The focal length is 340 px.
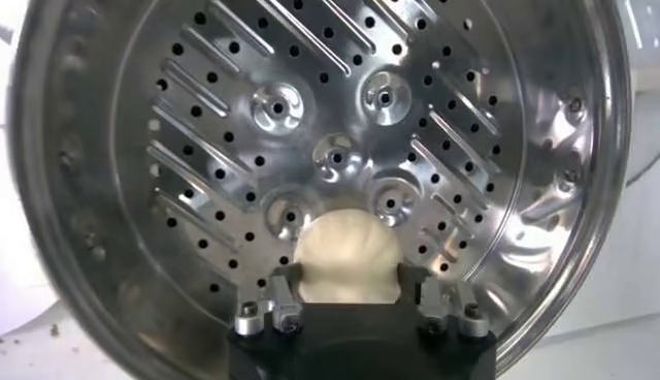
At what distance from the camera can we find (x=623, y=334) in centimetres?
46.0

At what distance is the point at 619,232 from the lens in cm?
46.6

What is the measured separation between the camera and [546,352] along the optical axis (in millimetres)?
443

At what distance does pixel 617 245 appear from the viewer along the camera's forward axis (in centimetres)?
47.0

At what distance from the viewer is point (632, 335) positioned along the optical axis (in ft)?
1.496

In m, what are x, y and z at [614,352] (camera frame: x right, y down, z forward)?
(0.360, 0.207, 0.431)

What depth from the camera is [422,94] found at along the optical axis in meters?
0.270

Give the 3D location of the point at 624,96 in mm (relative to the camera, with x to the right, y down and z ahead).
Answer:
(204, -67, 235)

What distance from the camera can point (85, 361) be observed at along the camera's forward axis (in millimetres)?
376

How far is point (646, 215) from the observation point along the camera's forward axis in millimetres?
467

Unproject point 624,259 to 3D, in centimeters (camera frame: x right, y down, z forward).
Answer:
(41.5, 9.7, 47.8)

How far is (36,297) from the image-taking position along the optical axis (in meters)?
0.342
